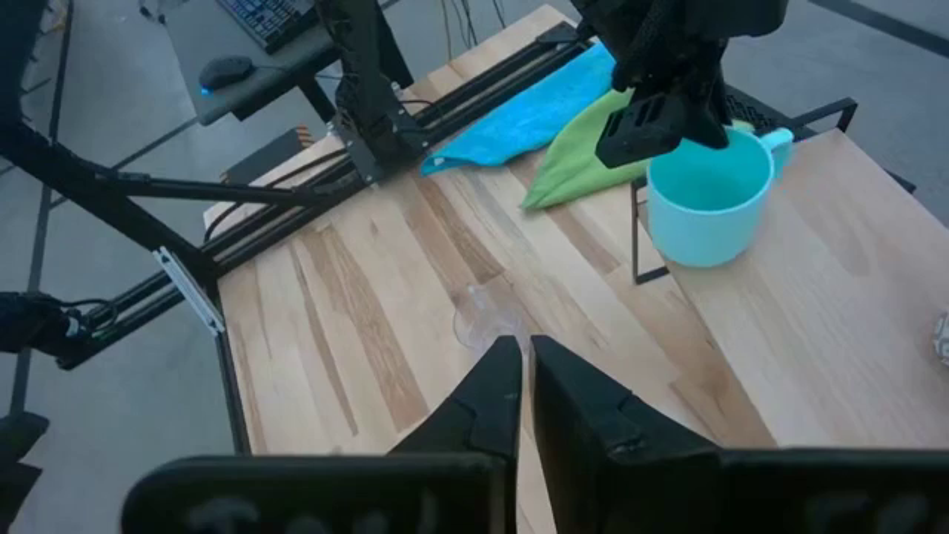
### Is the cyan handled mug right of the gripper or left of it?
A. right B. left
A

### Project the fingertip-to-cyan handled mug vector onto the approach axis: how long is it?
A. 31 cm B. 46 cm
A

